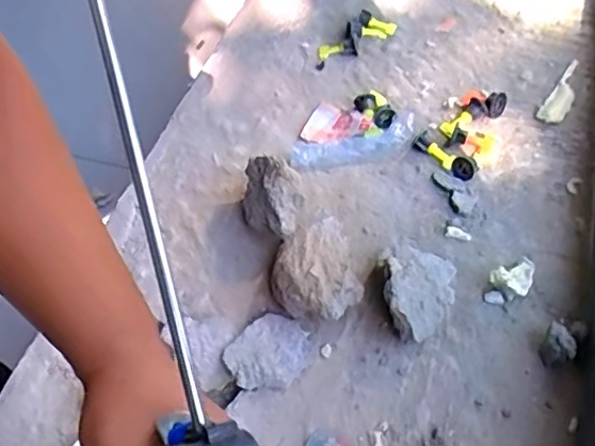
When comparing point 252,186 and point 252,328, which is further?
point 252,186

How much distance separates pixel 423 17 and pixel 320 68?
0.700 feet

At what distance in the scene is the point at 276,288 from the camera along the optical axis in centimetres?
68.5

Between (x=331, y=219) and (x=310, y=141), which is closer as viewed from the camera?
(x=331, y=219)

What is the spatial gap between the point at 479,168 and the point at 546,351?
0.847 ft

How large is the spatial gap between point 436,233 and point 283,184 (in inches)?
7.74

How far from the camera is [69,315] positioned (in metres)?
0.381

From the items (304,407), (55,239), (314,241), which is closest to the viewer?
(55,239)

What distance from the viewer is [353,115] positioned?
2.855 ft

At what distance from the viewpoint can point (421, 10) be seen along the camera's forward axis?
1.032 m

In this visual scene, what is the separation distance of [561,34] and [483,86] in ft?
0.603

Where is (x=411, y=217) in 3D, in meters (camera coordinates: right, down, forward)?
(0.140, -0.007, 0.779)

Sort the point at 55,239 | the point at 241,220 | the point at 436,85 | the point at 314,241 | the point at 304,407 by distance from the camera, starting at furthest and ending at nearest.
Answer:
1. the point at 436,85
2. the point at 241,220
3. the point at 314,241
4. the point at 304,407
5. the point at 55,239

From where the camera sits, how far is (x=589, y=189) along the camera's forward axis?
78.6 centimetres

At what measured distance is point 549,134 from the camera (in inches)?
33.34

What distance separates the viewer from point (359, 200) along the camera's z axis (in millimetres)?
796

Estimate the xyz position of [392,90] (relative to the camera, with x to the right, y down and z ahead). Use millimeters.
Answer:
(137, -190, 908)

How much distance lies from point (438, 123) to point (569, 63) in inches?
9.42

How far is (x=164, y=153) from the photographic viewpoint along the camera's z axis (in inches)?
34.51

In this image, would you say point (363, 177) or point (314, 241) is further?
point (363, 177)

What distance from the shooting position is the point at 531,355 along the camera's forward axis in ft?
2.158

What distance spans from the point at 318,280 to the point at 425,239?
160 mm

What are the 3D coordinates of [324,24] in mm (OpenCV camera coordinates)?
(44, -325, 1036)
